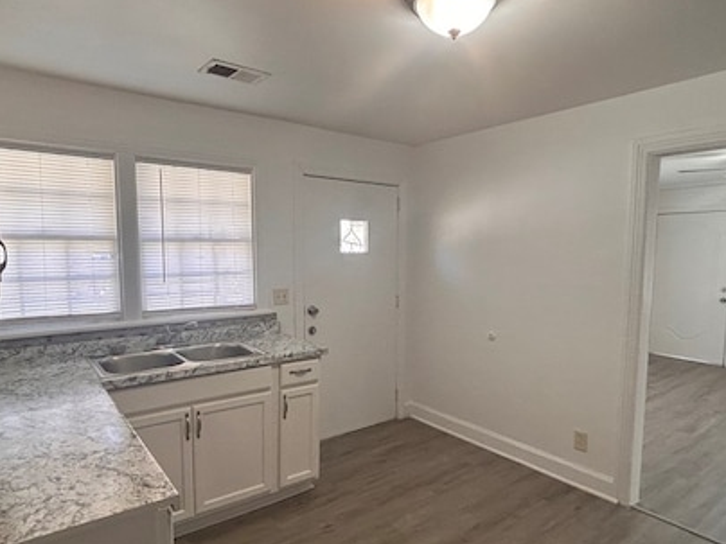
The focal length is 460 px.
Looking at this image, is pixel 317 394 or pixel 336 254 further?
pixel 336 254

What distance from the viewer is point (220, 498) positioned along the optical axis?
2485 mm

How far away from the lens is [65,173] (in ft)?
8.77

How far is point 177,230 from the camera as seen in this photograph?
305cm

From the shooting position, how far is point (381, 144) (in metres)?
3.95

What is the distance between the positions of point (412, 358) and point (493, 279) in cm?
116

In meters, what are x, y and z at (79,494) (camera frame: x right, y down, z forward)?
(-0.72, 0.57, 1.16)

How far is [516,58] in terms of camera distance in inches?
87.5

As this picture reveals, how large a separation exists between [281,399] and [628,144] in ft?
8.35

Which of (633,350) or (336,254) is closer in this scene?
(633,350)

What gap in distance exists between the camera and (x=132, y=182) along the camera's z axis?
285 cm

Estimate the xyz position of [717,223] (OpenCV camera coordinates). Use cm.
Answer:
(466, -62, 598)

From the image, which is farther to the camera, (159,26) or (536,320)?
(536,320)

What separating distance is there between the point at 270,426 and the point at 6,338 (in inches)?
57.8

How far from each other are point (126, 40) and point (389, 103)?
146 centimetres

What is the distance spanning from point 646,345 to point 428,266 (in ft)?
5.90

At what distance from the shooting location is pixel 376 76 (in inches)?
96.8

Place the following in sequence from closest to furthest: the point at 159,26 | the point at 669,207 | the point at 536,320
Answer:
the point at 159,26, the point at 536,320, the point at 669,207

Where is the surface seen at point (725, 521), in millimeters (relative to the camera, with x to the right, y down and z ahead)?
(2070, 1432, 2504)

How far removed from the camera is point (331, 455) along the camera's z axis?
11.2ft

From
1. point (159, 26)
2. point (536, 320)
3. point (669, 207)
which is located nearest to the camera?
point (159, 26)

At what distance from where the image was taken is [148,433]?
2.25 metres

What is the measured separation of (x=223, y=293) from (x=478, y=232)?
1.96m
